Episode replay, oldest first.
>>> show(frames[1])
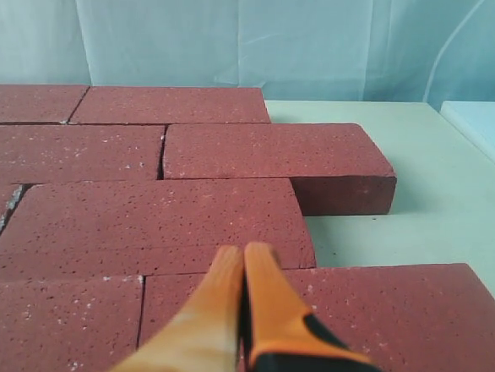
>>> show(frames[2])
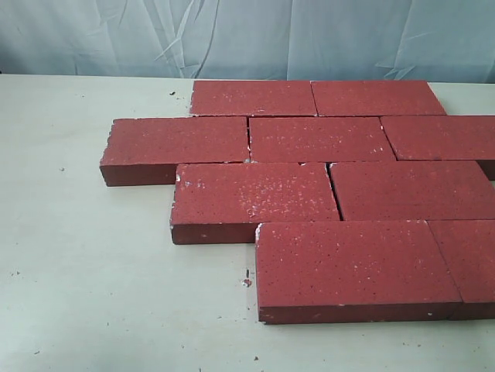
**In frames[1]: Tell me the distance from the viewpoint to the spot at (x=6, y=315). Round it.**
26 centimetres

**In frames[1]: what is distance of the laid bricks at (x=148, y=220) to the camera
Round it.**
35 centimetres

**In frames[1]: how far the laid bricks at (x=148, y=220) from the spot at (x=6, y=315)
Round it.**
12 centimetres

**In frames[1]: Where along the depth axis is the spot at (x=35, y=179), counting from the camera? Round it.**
39 centimetres

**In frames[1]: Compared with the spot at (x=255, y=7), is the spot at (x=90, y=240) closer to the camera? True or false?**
true

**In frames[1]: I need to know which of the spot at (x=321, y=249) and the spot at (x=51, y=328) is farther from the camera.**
the spot at (x=321, y=249)

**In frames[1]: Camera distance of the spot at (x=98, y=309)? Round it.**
27 centimetres

